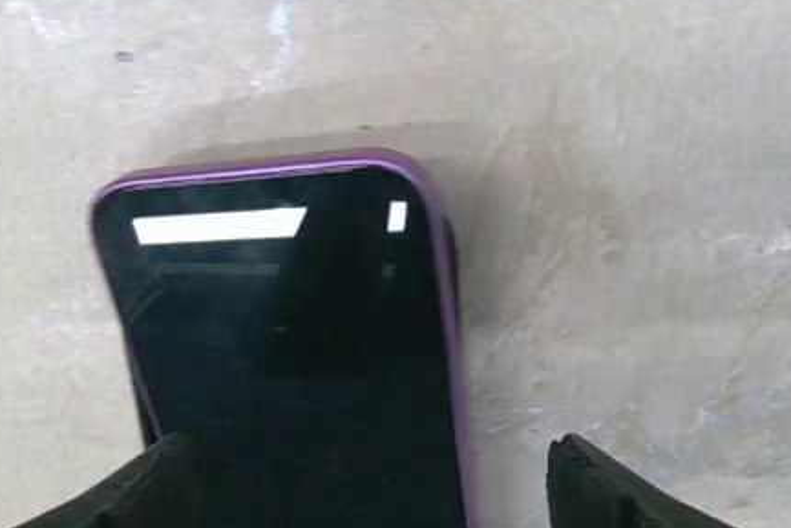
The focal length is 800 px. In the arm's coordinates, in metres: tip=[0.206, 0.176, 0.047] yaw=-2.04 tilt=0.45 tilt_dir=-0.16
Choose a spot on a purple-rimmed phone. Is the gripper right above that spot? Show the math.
Purple-rimmed phone: pixel (296, 448)
Spot straight below the gripper: (386, 404)
Offset right in the image ≈ -0.020 m
Offset up in the image ≈ -0.014 m
Image right, in the arm's axes = (cos(yaw), sin(yaw)) = (cos(-2.04), sin(-2.04)) = (-0.452, -0.892)
Image up, in the arm's axes = (-sin(yaw), cos(yaw)) = (0.892, -0.452)
Move = offset right × image right + offset up × image up = -0.020 × (-0.452, -0.892) + (-0.014) × (0.892, -0.452) = (-0.003, 0.024) m
New position = tip + move = (0.206, 0.176) + (-0.003, 0.024) = (0.203, 0.200) m
Distance to move = √((-0.003)² + 0.024²) = 0.024 m
Lined up (within 0.02 m)? 0.024 ≥ 0.02, so no
